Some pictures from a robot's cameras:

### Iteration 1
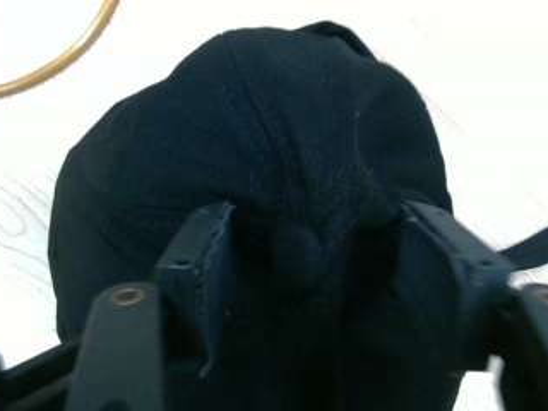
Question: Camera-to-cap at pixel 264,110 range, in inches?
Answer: 3.6 inches

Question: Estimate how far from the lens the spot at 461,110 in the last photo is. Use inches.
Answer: 8.1 inches


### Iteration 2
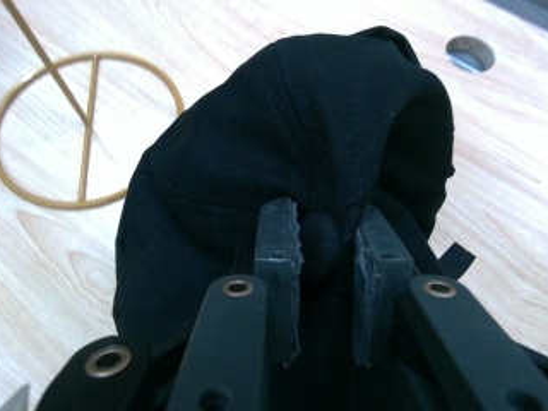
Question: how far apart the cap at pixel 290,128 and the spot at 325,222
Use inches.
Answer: 1.2 inches


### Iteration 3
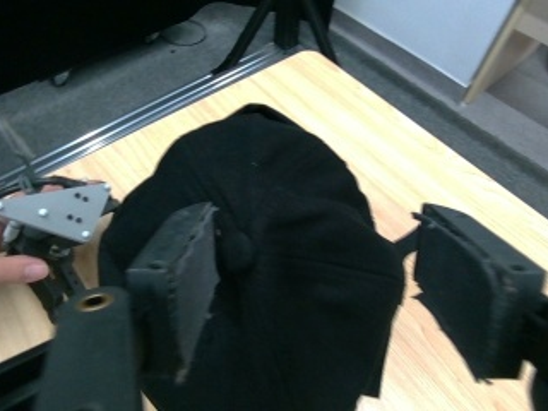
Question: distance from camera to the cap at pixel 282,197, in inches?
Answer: 6.2 inches

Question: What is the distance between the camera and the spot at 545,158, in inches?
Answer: 51.9 inches

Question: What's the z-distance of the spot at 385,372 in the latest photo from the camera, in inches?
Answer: 14.1 inches

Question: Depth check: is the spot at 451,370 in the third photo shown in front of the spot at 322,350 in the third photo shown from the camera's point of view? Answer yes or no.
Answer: no

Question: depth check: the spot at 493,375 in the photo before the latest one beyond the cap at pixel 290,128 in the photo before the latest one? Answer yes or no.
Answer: no

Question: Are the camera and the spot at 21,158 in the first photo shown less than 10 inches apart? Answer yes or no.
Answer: yes

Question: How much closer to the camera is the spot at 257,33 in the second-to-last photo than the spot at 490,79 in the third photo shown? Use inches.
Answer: 42.5 inches

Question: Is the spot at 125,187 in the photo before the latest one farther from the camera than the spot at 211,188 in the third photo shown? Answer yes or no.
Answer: yes

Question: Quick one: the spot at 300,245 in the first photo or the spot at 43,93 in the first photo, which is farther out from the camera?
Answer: the spot at 43,93 in the first photo

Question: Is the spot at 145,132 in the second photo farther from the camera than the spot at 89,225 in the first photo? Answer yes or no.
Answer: yes

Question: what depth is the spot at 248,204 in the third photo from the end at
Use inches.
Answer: 3.6 inches

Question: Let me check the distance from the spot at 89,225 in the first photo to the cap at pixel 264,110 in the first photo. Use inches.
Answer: 2.5 inches

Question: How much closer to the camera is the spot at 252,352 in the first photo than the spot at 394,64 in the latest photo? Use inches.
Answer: 59.3 inches

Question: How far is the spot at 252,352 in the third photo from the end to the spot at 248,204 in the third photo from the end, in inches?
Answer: 1.4 inches

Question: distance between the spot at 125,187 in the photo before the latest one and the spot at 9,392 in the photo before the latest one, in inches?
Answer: 6.0 inches

